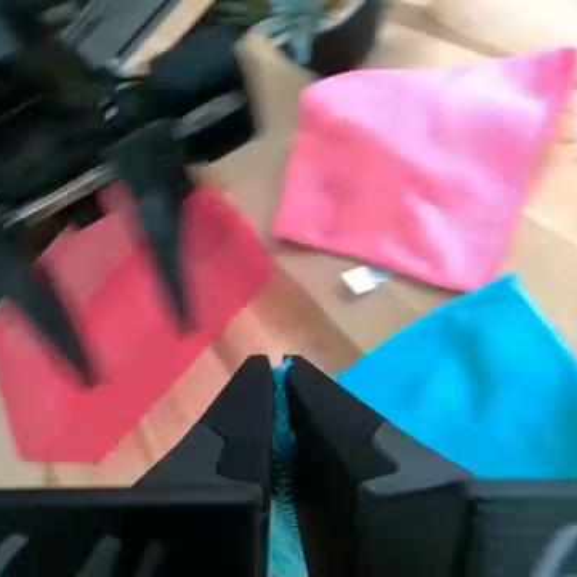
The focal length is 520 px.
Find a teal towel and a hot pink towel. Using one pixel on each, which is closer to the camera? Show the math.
Teal towel: at (475, 379), depth ≈ 25.9 cm
Hot pink towel: at (422, 143), depth ≈ 36.2 cm
Comparison: 25.9 < 36.2
Closer: teal towel
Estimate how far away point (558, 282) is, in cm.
30.1
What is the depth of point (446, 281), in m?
0.336
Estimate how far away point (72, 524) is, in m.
0.036
